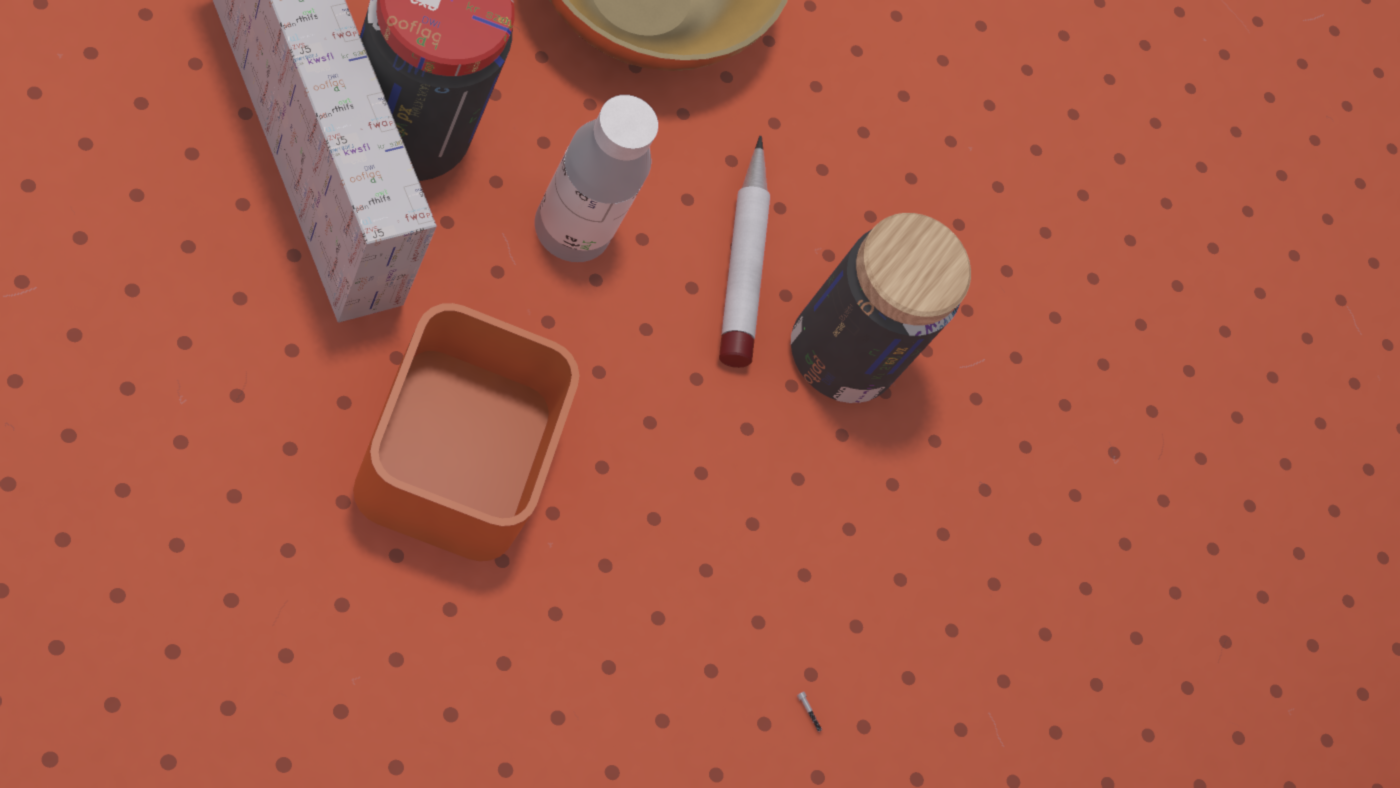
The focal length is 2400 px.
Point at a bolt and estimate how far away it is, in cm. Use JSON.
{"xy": [809, 710], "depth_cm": 123.1}
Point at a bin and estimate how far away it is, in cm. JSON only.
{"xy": [466, 433], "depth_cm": 123.7}
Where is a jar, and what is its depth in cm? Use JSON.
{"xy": [881, 307], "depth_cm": 121.3}
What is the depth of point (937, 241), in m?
1.226
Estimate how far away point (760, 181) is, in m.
1.330
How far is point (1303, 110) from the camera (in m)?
1.481
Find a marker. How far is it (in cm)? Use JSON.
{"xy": [746, 265], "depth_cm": 130.5}
